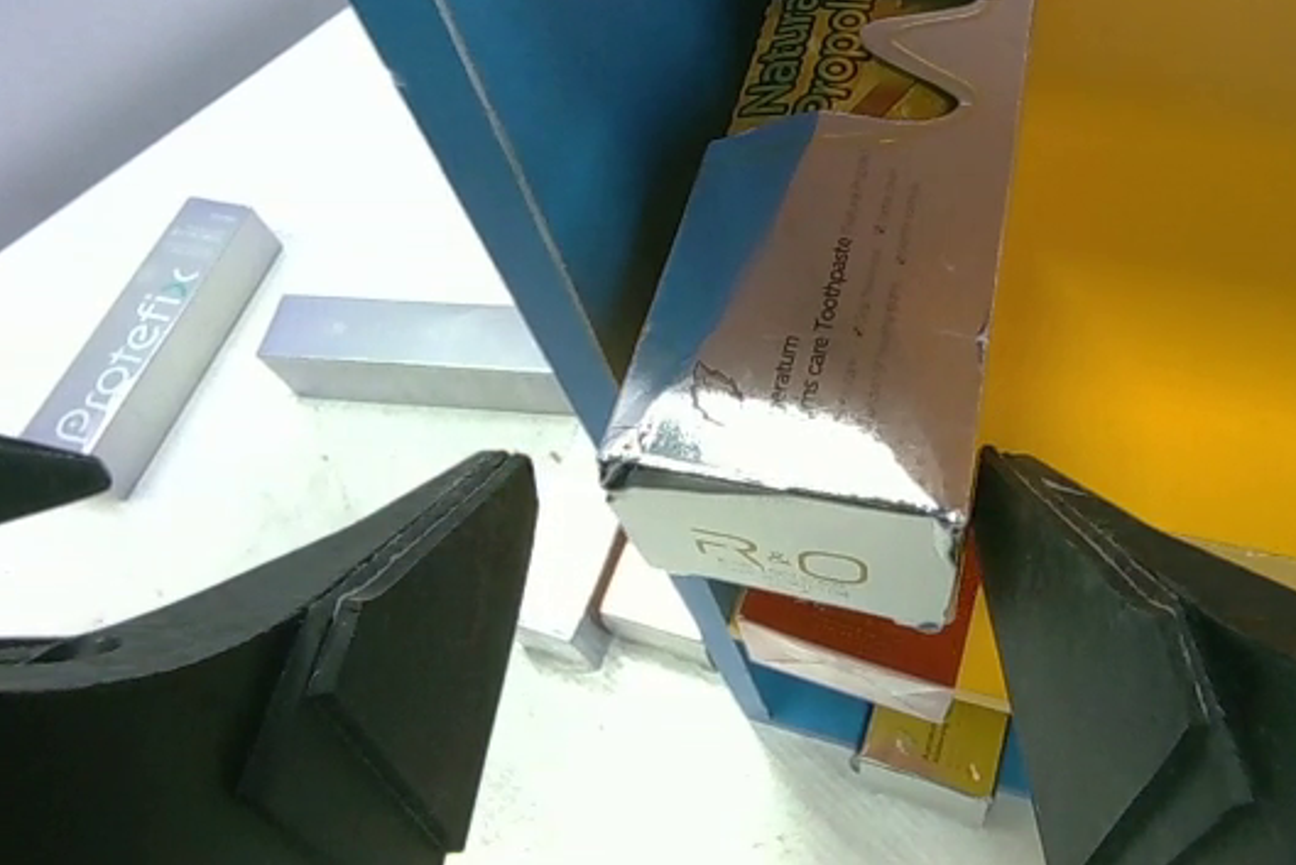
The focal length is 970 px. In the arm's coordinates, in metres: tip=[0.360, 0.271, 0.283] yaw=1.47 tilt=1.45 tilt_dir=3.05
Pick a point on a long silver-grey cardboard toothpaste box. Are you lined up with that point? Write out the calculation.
Long silver-grey cardboard toothpaste box: pixel (790, 449)
Where the gripper would land if it went straight down: (735, 458)
Error right in the picture: about 0.010 m
Error up in the picture: about -0.014 m
Picture right, in the arm's axes = (cos(yaw), sin(yaw)) = (cos(1.47), sin(1.47)) = (0.101, 0.995)
Picture up, in the arm's axes = (-sin(yaw), cos(yaw)) = (-0.995, 0.101)
Move = error right * picture right + error up * picture up = 0.010 * (0.101, 0.995) + (-0.014) * (-0.995, 0.101) = (0.015, 0.009) m
Target = tip + move = (0.360, 0.271) + (0.015, 0.009) = (0.375, 0.280) m
Distance to move = sqrt(0.015^2 + 0.009^2) = 0.017 m
Lined up (within 0.02 m)? 0.017 < 0.02, so yes
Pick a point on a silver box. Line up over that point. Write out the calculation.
Silver box: pixel (354, 351)
Where the gripper would land if it went straight down: (735, 458)
Error right in the picture: about -0.218 m
Error up in the picture: about 0.187 m
Picture right, in the arm's axes = (cos(yaw), sin(yaw)) = (cos(1.47), sin(1.47)) = (0.101, 0.995)
Picture up, in the arm's axes = (-sin(yaw), cos(yaw)) = (-0.995, 0.101)
Move = error right * picture right + error up * picture up = -0.218 * (0.101, 0.995) + 0.187 * (-0.995, 0.101) = (-0.208, -0.198) m
Target = tip + move = (0.360, 0.271) + (-0.208, -0.198) = (0.152, 0.073) m
Distance to move = sqrt((-0.208)^2 + (-0.198)^2) = 0.287 m
Lined up already (within 0.02 m)? 0.287 >= 0.02, so no
